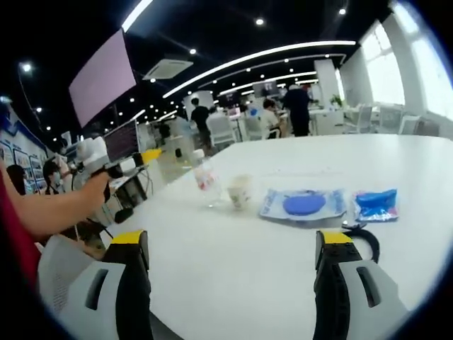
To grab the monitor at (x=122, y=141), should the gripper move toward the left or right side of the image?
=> left
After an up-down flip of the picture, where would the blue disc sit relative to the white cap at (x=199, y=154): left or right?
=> right
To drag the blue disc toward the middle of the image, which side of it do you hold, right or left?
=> left
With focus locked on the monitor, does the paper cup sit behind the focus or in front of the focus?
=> in front of the focus
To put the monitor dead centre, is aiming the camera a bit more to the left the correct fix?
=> yes
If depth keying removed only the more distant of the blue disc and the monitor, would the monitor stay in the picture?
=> no
